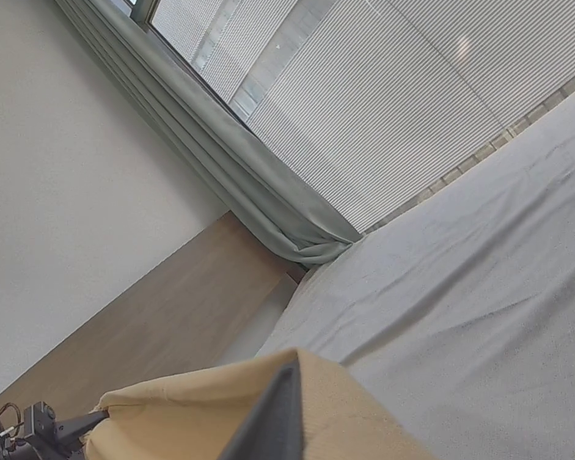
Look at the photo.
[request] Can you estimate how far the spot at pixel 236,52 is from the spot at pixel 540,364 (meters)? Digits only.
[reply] 1.507
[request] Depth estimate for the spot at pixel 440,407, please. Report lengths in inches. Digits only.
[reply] 14.0
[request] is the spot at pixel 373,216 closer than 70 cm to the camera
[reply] no
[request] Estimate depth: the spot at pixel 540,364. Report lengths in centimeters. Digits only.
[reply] 27.8
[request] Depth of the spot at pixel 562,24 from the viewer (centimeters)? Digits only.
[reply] 66.3
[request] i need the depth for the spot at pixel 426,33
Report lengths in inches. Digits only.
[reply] 36.0
